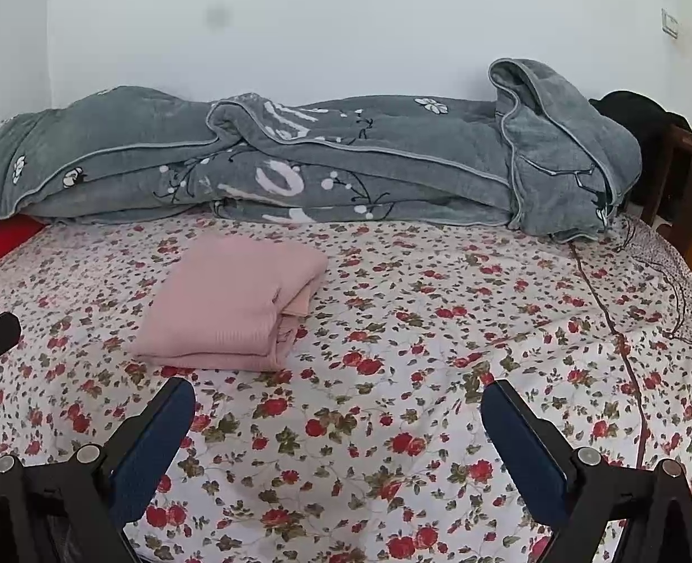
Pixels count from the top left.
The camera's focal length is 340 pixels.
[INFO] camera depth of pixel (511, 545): 19.3 cm.
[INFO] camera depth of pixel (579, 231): 56.2 cm.
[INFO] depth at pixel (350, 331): 38.9 cm.
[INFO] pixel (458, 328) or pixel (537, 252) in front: Pixel (458, 328).
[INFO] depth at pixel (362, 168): 61.6 cm.
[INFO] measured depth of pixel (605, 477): 5.5 cm.
